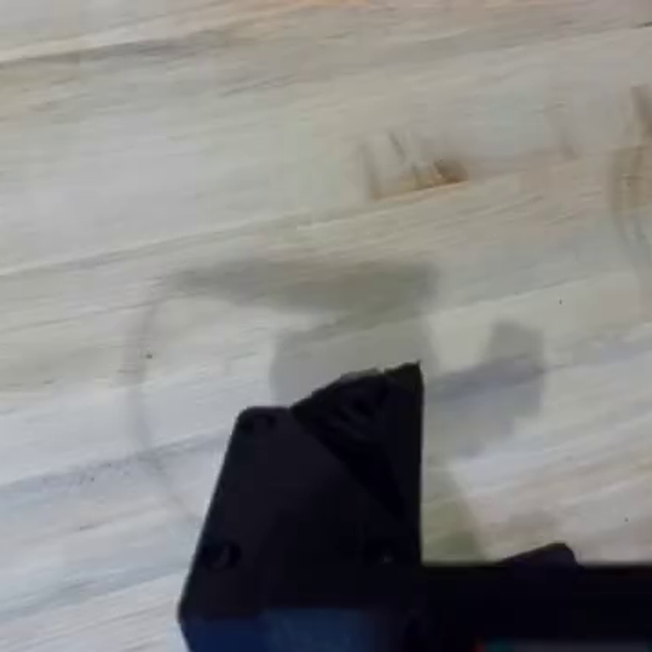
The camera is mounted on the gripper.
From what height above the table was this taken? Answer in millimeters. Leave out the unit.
486

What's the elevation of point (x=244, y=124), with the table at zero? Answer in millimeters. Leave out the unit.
0

